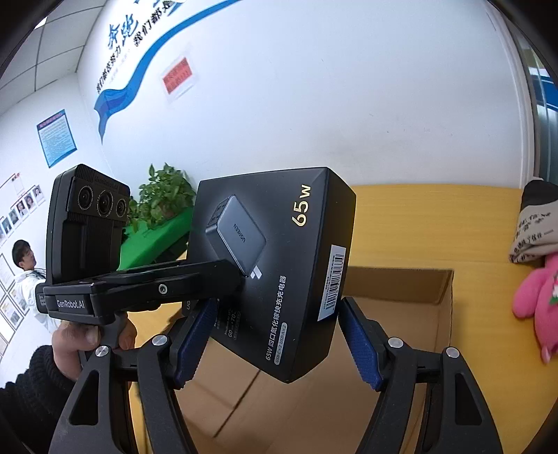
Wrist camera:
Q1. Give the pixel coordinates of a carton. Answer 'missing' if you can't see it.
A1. (400, 283)

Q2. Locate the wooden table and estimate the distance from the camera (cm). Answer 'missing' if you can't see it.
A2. (435, 217), 45.4 centimetres

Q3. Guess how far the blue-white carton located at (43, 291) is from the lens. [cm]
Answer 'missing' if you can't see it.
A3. missing

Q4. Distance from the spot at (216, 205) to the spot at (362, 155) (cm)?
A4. 70.5

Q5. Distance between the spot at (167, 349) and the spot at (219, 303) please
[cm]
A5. 4.9

